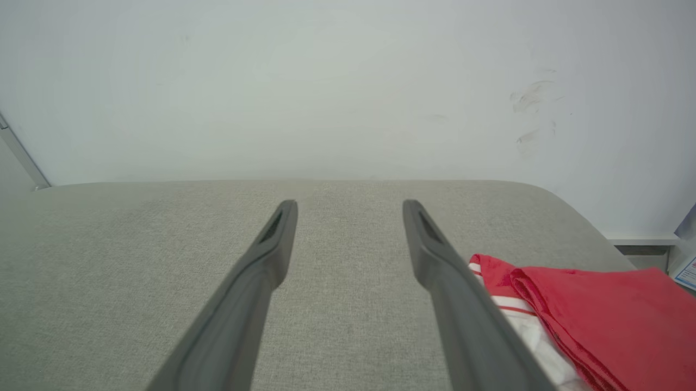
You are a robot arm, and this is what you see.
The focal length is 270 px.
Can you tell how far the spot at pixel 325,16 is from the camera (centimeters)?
approx. 51.3 centimeters
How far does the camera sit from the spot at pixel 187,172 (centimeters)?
approx. 74.5 centimeters
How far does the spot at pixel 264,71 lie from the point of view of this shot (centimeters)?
approx. 58.0 centimeters
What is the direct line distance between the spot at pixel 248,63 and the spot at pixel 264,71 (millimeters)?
approx. 38 millimeters
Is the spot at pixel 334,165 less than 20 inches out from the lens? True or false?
false
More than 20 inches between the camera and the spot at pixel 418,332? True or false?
false
